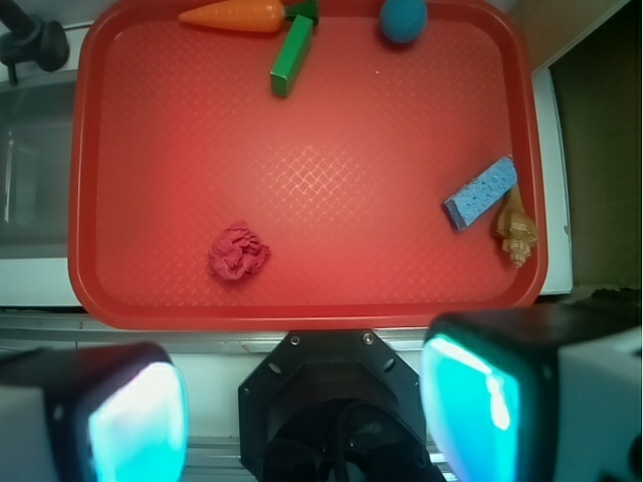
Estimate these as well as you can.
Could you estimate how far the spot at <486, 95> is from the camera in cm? approximately 30.4 cm
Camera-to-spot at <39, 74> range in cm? approximately 30.3 cm
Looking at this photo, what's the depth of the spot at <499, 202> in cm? approximately 29.9 cm
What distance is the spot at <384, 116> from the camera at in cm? approximately 29.9 cm
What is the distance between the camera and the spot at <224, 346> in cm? approximately 28.8 cm
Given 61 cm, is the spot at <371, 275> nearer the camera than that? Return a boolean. true
